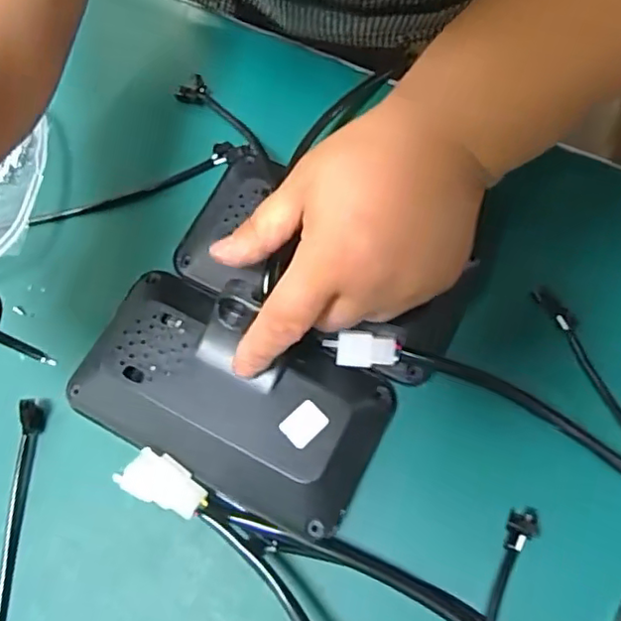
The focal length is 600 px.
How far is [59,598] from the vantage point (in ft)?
1.006

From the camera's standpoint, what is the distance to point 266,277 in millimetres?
321

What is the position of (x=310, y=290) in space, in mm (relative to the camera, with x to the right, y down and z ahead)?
(-1, -9, 261)

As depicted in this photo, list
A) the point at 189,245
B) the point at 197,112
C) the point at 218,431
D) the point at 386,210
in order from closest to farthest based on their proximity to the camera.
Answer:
1. the point at 386,210
2. the point at 218,431
3. the point at 189,245
4. the point at 197,112

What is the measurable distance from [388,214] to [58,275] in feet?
0.719

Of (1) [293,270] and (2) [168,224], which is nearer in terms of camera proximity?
(1) [293,270]

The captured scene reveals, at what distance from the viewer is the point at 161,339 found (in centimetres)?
31.5

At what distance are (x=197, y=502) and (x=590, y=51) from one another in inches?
10.29

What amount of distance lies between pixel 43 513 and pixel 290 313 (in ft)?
0.586

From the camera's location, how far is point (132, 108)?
40.4 cm

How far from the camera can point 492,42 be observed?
25.6 cm

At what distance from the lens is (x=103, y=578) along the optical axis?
1.018 ft

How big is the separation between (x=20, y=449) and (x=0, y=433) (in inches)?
0.65

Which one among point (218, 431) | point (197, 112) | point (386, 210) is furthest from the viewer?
point (197, 112)

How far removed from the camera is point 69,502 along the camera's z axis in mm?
321

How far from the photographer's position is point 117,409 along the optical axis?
307mm

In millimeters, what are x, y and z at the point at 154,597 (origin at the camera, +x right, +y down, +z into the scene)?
(-80, 145, 307)

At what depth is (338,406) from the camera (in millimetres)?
301

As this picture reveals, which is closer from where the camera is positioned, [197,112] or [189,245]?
[189,245]

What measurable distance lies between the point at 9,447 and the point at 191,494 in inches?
4.34

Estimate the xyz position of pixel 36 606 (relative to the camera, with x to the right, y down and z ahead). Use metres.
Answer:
(-0.139, 0.150, 0.305)

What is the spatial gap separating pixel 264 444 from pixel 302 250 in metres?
0.098
